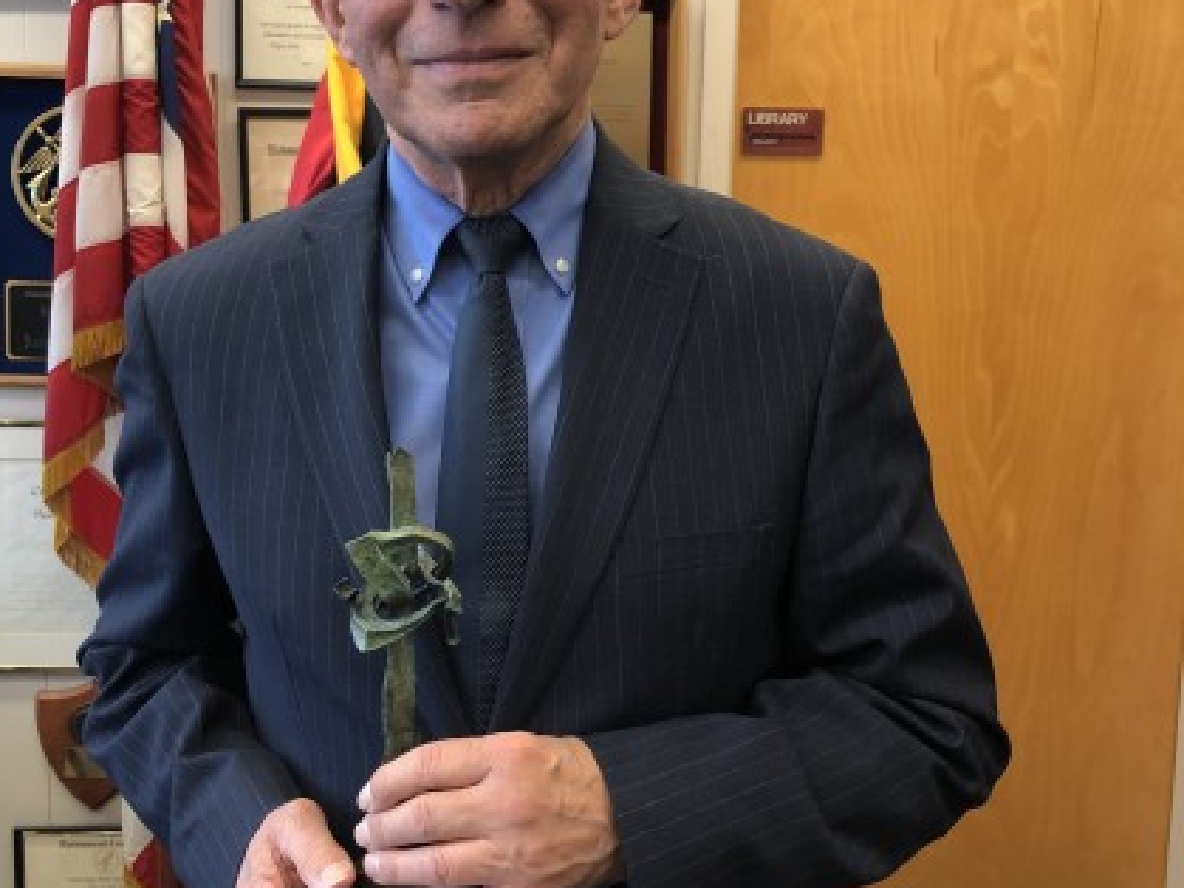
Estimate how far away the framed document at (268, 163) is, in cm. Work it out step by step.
Edges: (259, 106), (259, 218)
Actual size ≈ 18.9 cm
Apparent size = 218 - 106 = 112 px
Focal length ≈ 1320 px
Depth = focal length × actual size / apparent size = 1320 × 18.9 / 112 = 222.7 cm
